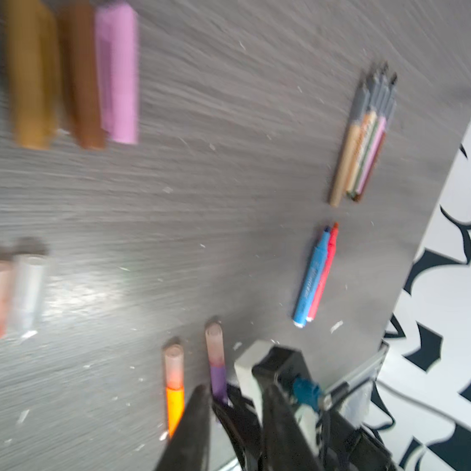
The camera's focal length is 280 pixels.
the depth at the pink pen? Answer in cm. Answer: about 34.6 cm
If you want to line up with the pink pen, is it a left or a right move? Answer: right
